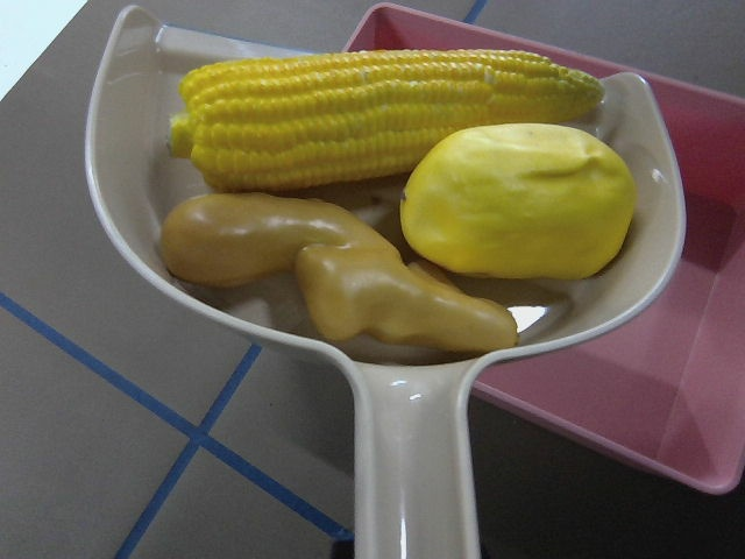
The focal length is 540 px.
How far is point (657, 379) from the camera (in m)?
0.388
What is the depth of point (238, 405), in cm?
42.8
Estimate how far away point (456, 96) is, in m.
0.195
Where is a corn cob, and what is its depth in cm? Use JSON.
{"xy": [314, 119], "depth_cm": 18.5}
